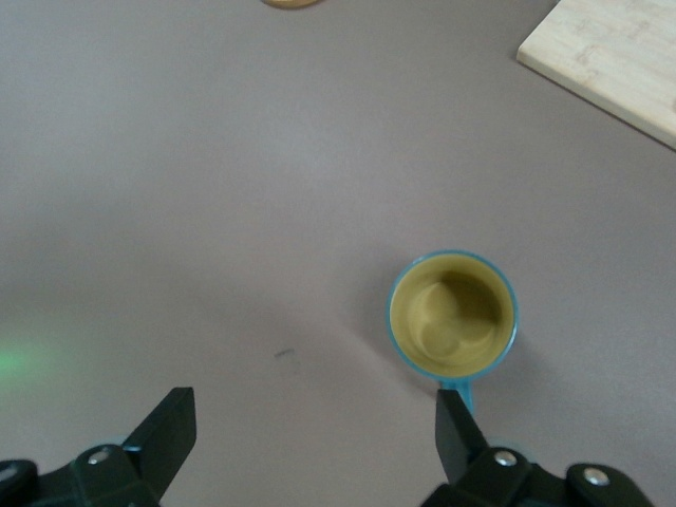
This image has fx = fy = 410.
gap between jaw tips and the cup @ (x=451, y=301), in cm? Roughly is fine. Don't use digits.
twenty-one centimetres
